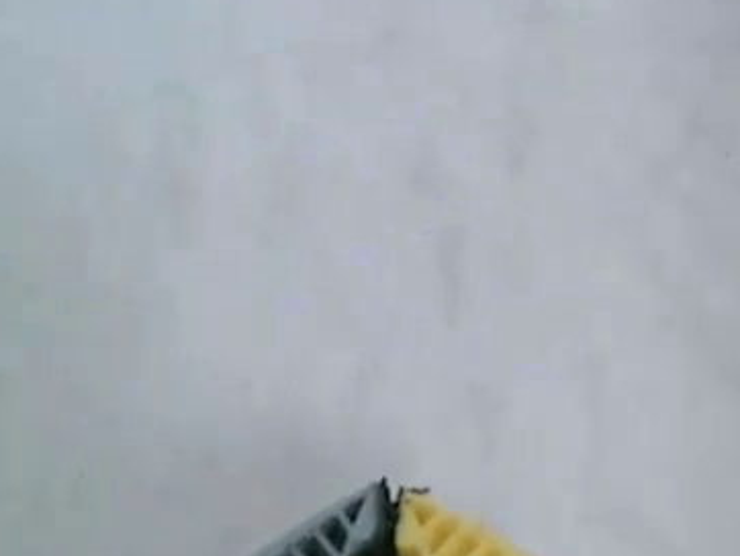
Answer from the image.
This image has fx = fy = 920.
Give an estimate of the distance between the surface at (718,420) and the surface at (246,164).
Answer: The distance is about 10.4 cm.
Give me the range from the camera to the surface at (90,323).
Answer: Close to 18.5 cm.
Estimate the distance between the camera and the surface at (691,131).
Answer: 17.1 cm, roughly.
Report the depth value at the surface at (246,164).
Answer: The surface at (246,164) sits about 19.1 cm away.
